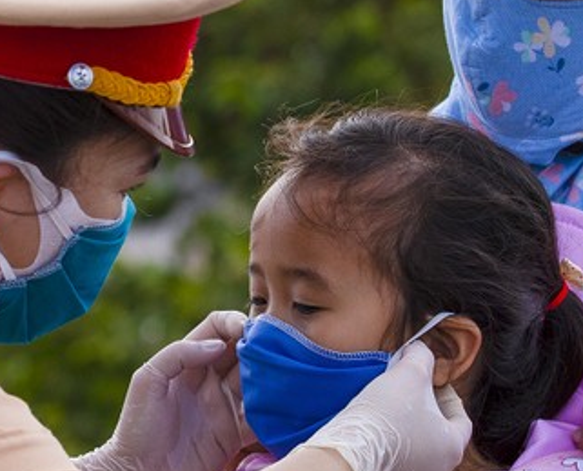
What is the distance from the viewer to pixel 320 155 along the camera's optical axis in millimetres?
2582

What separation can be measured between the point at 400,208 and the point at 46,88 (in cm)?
54

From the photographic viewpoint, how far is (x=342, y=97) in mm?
8032

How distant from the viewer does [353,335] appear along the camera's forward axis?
244 cm

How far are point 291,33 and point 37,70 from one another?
244 inches

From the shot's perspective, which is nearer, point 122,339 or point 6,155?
point 6,155

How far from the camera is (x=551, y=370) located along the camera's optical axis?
8.37 feet

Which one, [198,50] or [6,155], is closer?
[6,155]

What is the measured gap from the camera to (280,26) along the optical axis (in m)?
8.28

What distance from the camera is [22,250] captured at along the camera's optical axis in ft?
7.47

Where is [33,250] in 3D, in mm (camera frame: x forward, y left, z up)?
(2282, 304, -17)

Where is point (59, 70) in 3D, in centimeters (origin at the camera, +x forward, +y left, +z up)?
(218, 26, 19)

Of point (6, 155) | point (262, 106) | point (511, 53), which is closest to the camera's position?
point (6, 155)

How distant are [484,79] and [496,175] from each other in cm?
19

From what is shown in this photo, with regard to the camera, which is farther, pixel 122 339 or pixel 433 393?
pixel 122 339

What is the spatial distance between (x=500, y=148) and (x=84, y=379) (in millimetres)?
5865

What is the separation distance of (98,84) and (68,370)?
20.6 feet

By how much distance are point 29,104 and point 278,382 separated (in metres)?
0.51

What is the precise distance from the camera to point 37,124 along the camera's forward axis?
221cm

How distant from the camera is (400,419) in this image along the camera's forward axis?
225 cm

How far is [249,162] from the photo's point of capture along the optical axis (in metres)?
8.15

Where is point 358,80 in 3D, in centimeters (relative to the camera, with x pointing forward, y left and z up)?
(802, -27, 63)

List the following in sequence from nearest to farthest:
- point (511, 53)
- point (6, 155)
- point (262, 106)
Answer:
point (6, 155) → point (511, 53) → point (262, 106)
